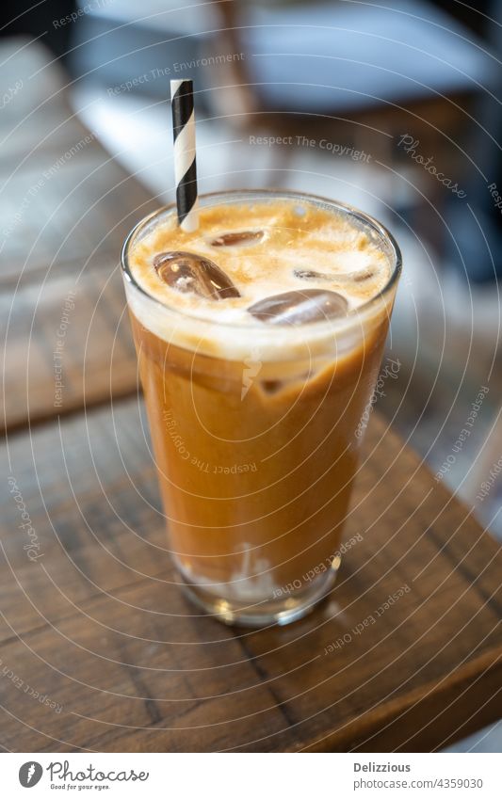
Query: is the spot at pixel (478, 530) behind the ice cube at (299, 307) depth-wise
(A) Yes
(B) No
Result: (A)
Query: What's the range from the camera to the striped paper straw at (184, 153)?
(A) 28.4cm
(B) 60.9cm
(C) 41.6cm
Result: (C)
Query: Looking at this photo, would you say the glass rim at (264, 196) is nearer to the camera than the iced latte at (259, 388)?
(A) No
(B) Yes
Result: (A)
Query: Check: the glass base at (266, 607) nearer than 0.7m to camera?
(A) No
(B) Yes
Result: (B)
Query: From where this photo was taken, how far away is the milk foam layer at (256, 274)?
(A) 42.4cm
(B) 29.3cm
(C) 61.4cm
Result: (A)
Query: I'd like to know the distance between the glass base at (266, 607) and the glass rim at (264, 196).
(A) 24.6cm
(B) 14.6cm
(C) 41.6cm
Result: (B)
